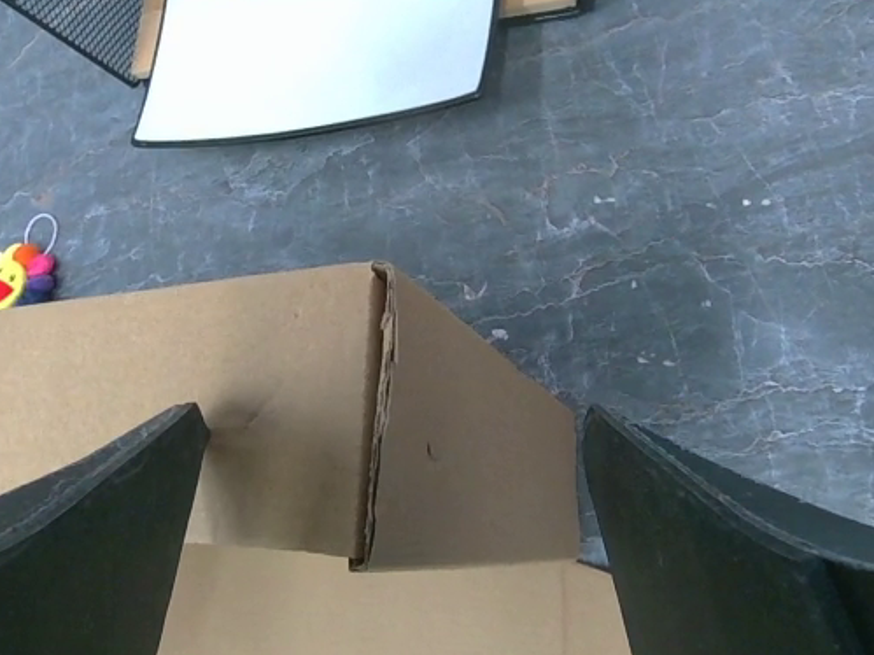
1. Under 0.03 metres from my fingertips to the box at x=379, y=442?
yes
